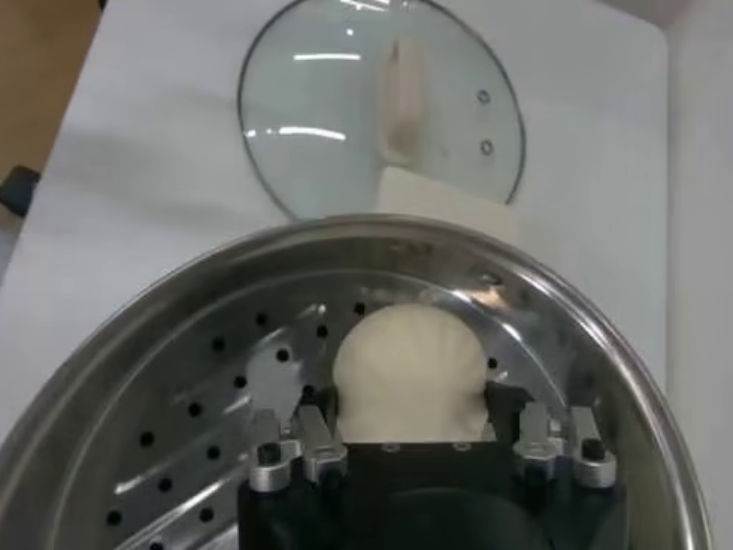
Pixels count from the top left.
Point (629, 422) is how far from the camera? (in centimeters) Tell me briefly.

24.8 centimetres from the camera.

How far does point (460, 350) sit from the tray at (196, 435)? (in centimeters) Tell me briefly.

~13.8 centimetres

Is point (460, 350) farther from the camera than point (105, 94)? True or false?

False.

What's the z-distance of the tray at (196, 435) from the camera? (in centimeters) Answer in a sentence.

That's 24.8 centimetres.

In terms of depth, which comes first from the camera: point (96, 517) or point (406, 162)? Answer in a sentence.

Point (96, 517) sits closer.

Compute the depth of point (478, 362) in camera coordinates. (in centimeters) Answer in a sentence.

I'd say 23.3 centimetres.

